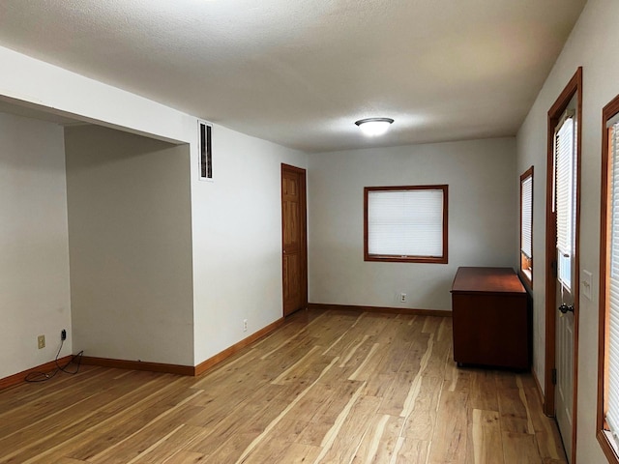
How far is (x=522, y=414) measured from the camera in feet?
10.8

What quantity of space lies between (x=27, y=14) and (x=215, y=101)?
1.71m

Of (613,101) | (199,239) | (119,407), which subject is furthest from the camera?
(199,239)

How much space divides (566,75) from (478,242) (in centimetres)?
379

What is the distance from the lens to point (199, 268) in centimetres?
429

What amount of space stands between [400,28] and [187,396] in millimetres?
3125

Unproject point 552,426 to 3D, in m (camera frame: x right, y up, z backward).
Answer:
(1.63, -1.31, -3.07)

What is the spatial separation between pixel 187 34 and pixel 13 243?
118 inches

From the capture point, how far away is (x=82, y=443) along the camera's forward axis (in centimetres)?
299

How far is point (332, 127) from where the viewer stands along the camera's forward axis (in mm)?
4848

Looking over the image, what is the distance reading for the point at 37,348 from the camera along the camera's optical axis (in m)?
4.34

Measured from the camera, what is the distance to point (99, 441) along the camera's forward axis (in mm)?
3010

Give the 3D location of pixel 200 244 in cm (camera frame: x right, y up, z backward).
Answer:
(-103, -11, -431)

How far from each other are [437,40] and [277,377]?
306 cm

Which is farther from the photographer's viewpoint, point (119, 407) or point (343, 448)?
point (119, 407)

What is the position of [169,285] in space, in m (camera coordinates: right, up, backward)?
(-1.31, -0.50, -4.28)

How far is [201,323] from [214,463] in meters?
1.76

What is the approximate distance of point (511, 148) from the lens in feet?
19.3

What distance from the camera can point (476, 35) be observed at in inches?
93.8

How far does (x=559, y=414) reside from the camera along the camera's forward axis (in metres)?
3.03

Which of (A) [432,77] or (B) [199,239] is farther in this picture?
(B) [199,239]

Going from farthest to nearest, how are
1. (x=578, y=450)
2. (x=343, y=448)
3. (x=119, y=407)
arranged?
(x=119, y=407)
(x=343, y=448)
(x=578, y=450)
